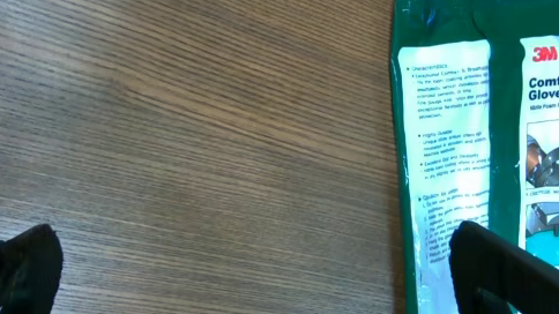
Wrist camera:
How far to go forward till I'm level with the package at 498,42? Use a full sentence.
Looking down the gripper's axis, the fingertips are behind the package at 498,42 by 12.8 cm.
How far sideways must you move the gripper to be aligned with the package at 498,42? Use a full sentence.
Relative to the jaws, the side-to-side position of the package at 498,42 is 13.2 cm right.
